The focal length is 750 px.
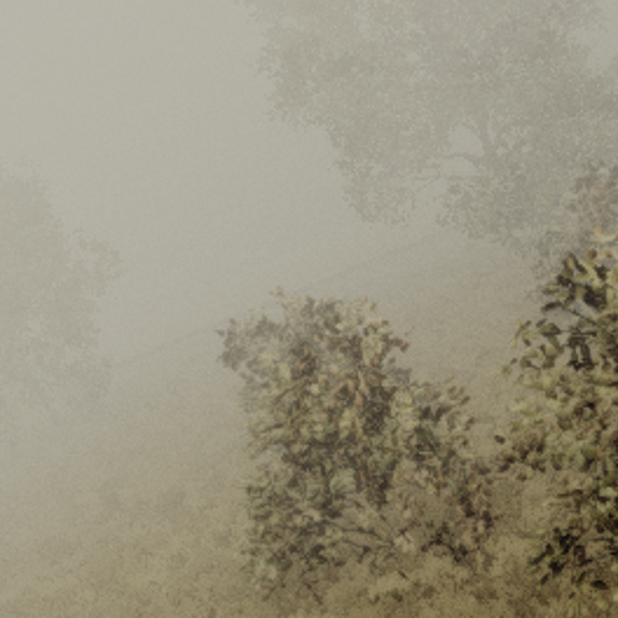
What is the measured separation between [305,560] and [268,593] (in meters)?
0.98

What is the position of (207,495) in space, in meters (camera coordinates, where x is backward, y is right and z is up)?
(-15.50, -2.19, -3.94)

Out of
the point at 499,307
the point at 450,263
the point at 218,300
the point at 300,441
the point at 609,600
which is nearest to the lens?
the point at 609,600

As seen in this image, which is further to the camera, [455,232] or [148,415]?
[455,232]

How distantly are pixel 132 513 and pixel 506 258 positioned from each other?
18.7 meters

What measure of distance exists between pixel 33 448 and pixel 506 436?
25.3 meters

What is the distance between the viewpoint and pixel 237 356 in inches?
565

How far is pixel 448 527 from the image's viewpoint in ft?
30.2

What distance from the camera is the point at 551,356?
21.6ft

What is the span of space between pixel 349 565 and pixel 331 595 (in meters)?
0.80

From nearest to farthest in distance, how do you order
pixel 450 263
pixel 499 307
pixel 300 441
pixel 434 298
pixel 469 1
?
pixel 300 441 → pixel 499 307 → pixel 434 298 → pixel 469 1 → pixel 450 263

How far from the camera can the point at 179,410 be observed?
2572cm

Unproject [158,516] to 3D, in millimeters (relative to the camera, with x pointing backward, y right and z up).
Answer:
(-15622, -3257, -4436)

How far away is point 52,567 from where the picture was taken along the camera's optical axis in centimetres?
1481

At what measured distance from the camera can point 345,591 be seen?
30.2ft

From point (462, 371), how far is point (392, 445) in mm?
9428

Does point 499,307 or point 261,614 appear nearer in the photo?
point 261,614

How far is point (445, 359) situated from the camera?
18049 mm

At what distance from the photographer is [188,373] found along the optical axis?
106ft

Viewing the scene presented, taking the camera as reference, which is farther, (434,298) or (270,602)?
(434,298)

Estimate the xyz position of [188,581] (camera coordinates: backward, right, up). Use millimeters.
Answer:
(-11178, -1868, -4171)

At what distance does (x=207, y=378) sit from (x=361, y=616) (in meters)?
19.9

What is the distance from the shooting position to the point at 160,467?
18290mm
